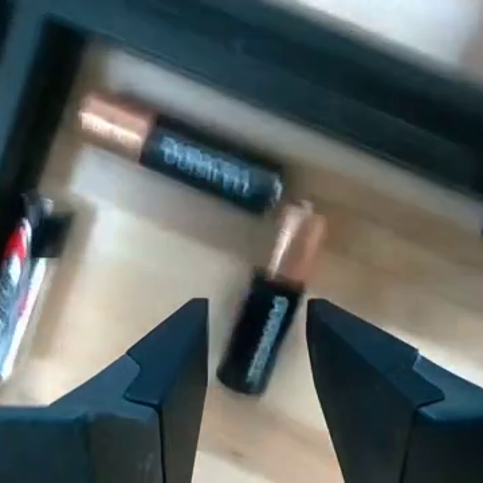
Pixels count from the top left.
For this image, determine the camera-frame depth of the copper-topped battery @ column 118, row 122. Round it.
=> 10 cm
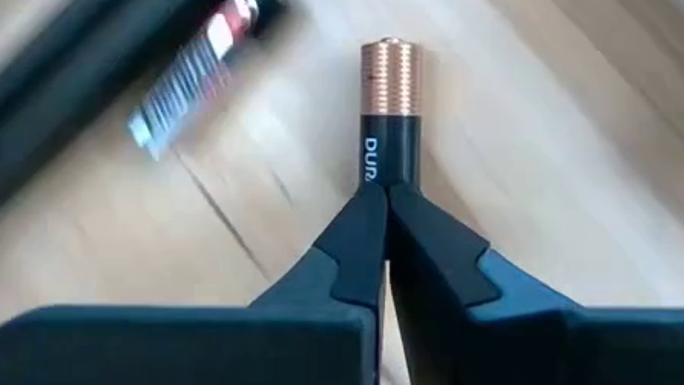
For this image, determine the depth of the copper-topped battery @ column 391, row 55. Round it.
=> 11 cm
